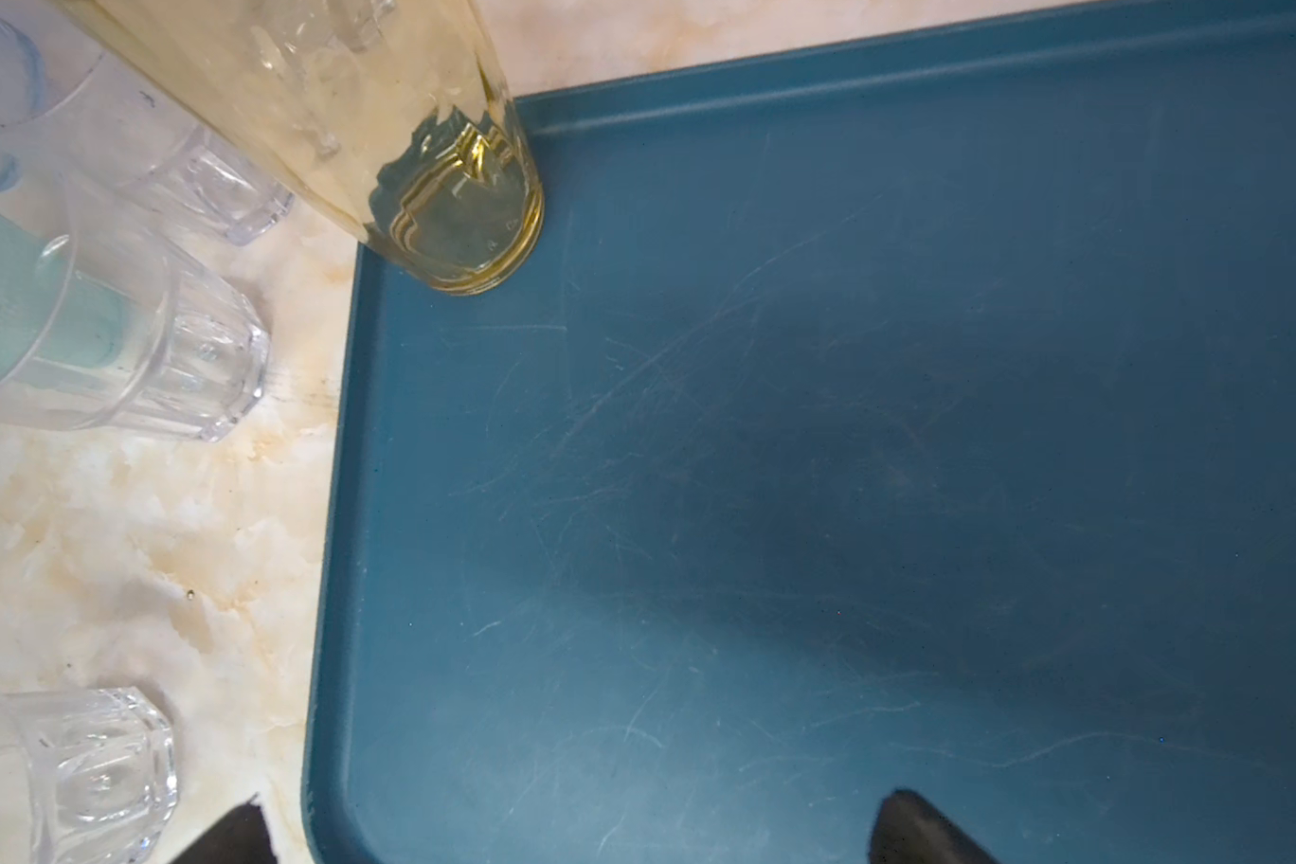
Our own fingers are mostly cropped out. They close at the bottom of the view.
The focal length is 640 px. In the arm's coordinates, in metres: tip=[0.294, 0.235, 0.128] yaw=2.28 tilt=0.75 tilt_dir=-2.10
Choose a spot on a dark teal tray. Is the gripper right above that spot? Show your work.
Dark teal tray: pixel (969, 421)
Spot straight below the gripper: (670, 724)
Offset right in the image ~ 0.092 m
Offset up in the image ~ 0.082 m
Image right, in the arm's axes = (cos(yaw), sin(yaw)) = (cos(2.28), sin(2.28)) = (-0.651, 0.759)
Image up, in the arm's axes = (-sin(yaw), cos(yaw)) = (-0.759, -0.651)
Move = offset right * image right + offset up * image up = 0.092 * (-0.651, 0.759) + 0.082 * (-0.759, -0.651) = (-0.122, 0.016) m
Goal = tip + move = (0.294, 0.235) + (-0.122, 0.016) = (0.172, 0.251) m
Length of the move = sqrt((-0.122)**2 + 0.016**2) = 0.123 m
Lined up (within 0.02 m)? 0.123 >= 0.02, so no
